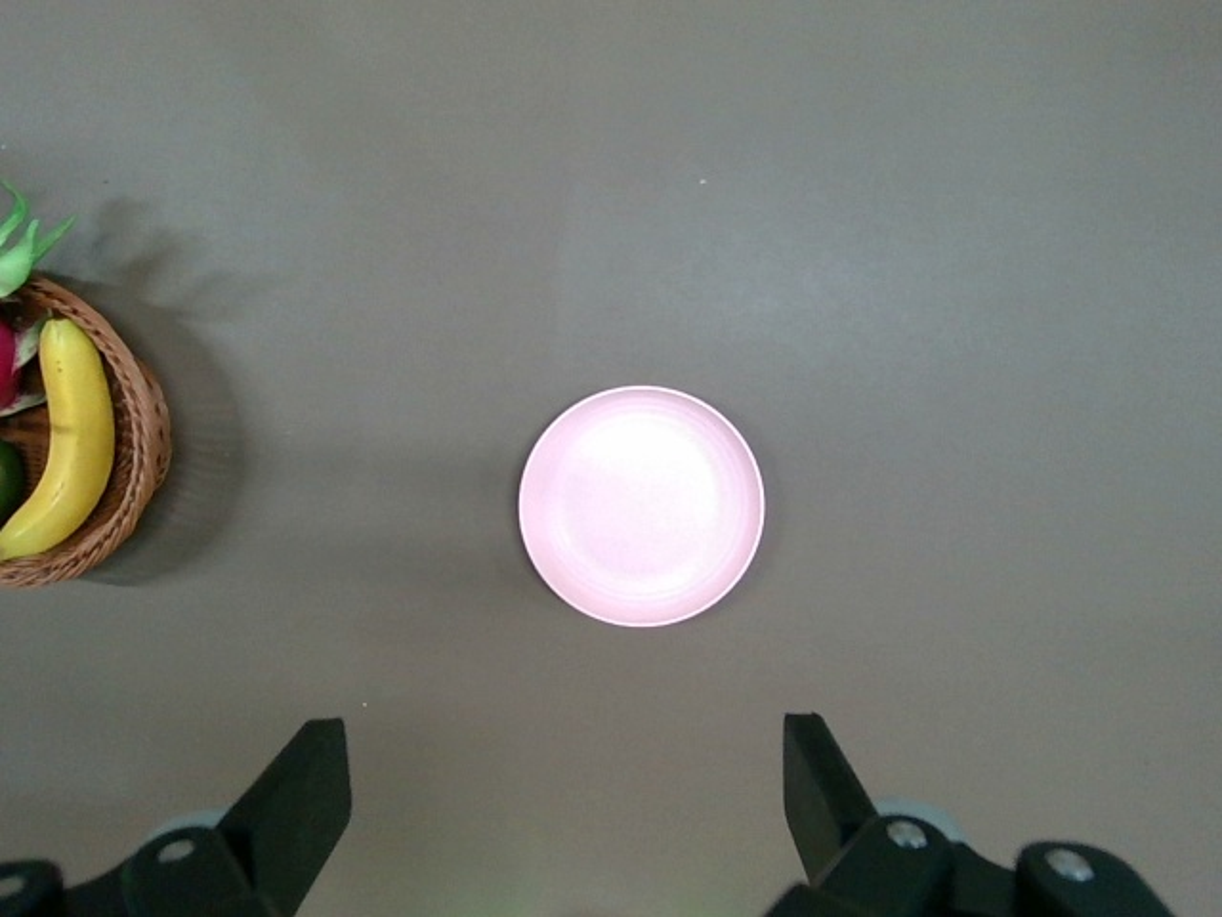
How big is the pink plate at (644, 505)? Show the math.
Physical size ~ 19.8 cm
Opposite edges: (518, 507), (764, 507)
Size in the image = 764 - 518 = 246 px
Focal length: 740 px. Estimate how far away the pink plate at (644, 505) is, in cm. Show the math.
Depth = focal length * physical size / size in the image = 740 * 19.8 / 246 = 59.6 cm
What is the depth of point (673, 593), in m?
0.616
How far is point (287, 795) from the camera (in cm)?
12.2
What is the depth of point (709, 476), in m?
0.602
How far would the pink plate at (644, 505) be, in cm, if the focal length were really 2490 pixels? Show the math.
Depth = focal length * physical size / size in the image = 2490 * 19.8 / 246 = 200.4 cm
